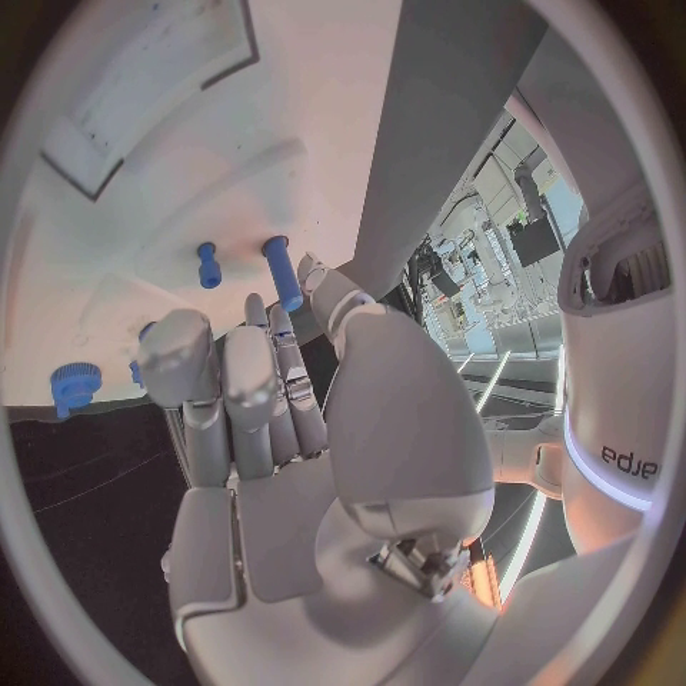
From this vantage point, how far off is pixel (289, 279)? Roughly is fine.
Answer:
12 centimeters
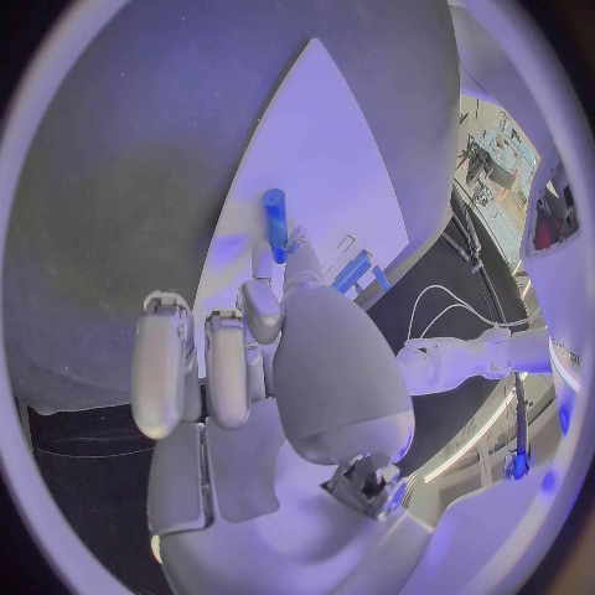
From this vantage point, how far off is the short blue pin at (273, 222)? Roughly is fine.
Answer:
10 centimeters
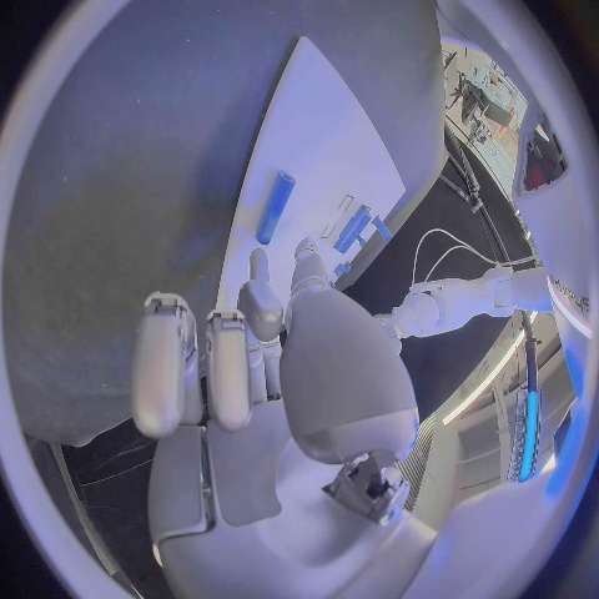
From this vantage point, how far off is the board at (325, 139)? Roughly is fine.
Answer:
11 centimeters
